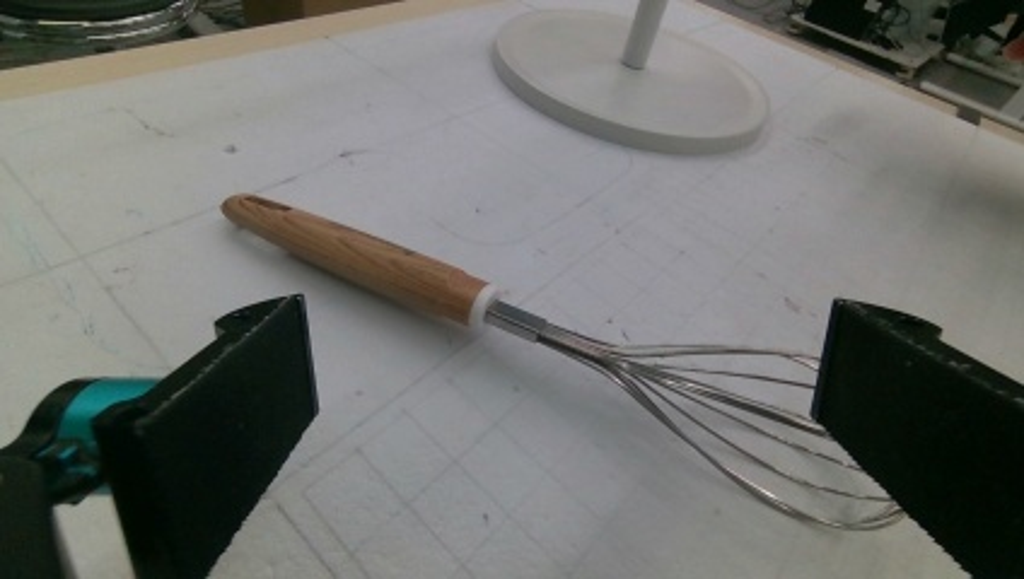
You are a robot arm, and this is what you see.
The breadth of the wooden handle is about 0.7 in.
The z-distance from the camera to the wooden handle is 7.5 in.
